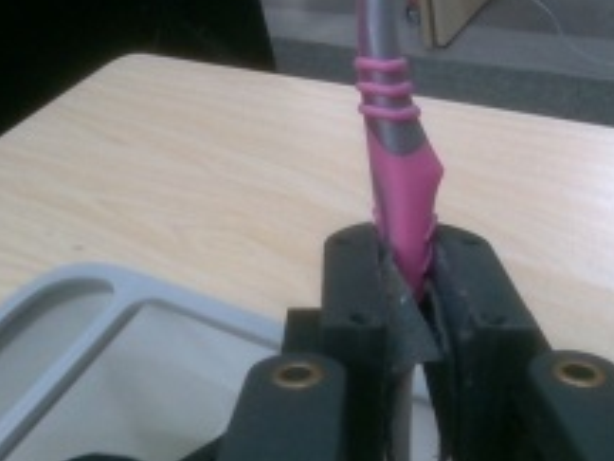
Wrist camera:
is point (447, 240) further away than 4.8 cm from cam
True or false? True
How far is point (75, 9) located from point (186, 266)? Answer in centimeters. About 89 cm.
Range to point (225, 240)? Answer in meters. Point (225, 240) sits about 0.36 m away.
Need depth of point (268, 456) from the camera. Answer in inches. 2 in from the camera.
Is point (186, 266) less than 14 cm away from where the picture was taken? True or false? False
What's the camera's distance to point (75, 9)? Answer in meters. Estimated at 1.08 m.
